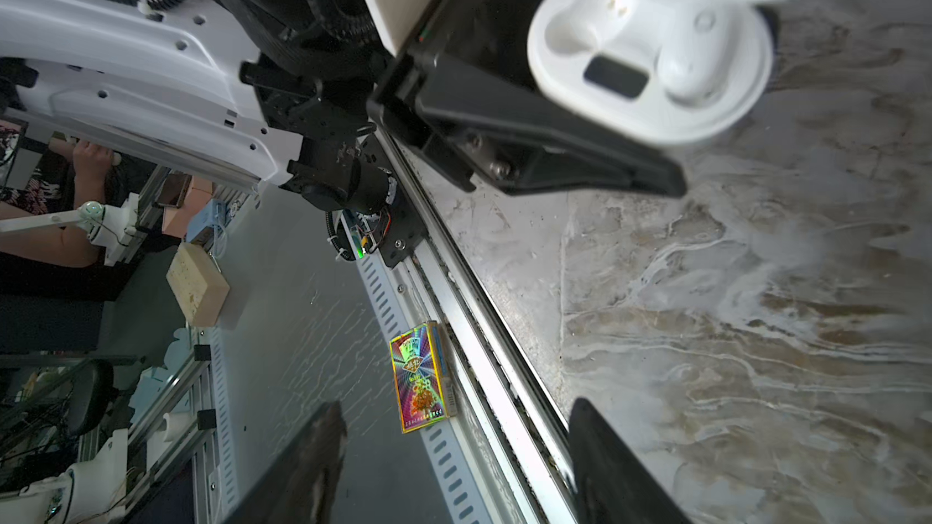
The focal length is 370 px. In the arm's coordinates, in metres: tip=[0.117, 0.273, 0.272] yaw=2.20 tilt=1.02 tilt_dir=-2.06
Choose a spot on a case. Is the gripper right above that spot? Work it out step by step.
Case: at (650, 63)
Where the gripper would land: (642, 392)
Offset right in the image: about 0.061 m
Offset up in the image: about 0.078 m
Image right, in the arm's axes = (cos(yaw), sin(yaw)) = (cos(2.20), sin(2.20)) = (-0.589, 0.808)
Image up, in the arm's axes = (-sin(yaw), cos(yaw)) = (-0.808, -0.589)
Move = offset right * image right + offset up * image up = 0.061 * (-0.589, 0.808) + 0.078 * (-0.808, -0.589) = (-0.099, 0.003) m
Goal = tip + move = (0.117, 0.273) + (-0.099, 0.003) = (0.018, 0.276) m
Length of the move = sqrt((-0.099)^2 + 0.003^2) = 0.099 m
Lined up (within 0.02 m)? 0.099 >= 0.02, so no
